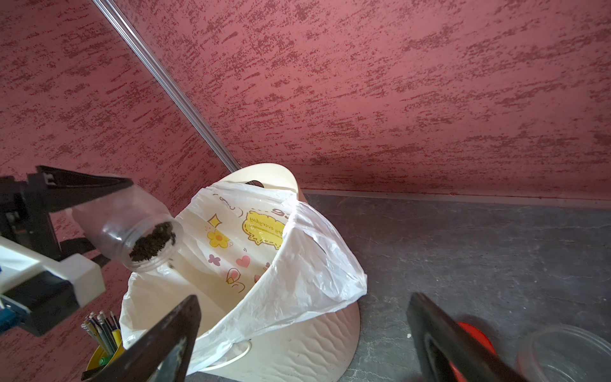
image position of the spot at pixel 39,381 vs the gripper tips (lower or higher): lower
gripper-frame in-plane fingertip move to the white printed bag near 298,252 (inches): left 0.2; down 2.2
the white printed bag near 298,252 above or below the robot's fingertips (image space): above
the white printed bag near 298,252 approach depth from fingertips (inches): 3.8
